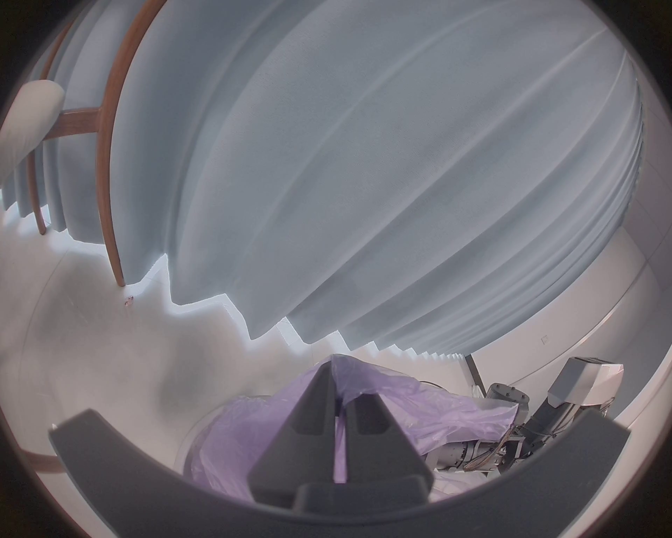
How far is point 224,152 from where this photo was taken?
0.166m

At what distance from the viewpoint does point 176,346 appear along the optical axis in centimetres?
31.5

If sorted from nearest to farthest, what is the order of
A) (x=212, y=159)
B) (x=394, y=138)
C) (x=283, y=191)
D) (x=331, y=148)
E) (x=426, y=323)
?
(x=212, y=159) < (x=394, y=138) < (x=331, y=148) < (x=283, y=191) < (x=426, y=323)

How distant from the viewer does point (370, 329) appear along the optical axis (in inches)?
23.55

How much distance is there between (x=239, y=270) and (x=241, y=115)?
34.2cm

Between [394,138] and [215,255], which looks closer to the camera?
[394,138]

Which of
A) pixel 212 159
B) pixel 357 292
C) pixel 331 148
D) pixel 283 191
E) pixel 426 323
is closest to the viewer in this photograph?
pixel 212 159

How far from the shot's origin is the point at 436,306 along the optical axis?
48.6 cm

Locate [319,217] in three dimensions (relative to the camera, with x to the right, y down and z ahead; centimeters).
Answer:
(-2.7, -8.4, 28.6)

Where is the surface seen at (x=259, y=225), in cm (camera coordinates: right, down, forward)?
(-14.8, -8.6, 33.1)

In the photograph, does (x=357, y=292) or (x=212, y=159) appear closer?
(x=212, y=159)

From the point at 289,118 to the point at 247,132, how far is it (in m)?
0.054

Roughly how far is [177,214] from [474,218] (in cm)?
59.0

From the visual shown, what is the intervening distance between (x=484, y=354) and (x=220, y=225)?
259.4 centimetres

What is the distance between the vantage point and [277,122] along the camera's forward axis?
0.564 feet

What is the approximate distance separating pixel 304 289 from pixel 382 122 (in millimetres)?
294

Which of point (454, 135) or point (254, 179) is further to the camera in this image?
point (254, 179)

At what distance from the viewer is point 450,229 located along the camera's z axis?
308 mm

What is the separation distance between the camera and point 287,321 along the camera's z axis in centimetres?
58.5

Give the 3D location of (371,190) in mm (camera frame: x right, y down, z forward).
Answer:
(50, -110, 239)

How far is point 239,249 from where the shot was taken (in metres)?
0.352

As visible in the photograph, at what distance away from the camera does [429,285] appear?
48.2 cm

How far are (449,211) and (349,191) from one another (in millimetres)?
202
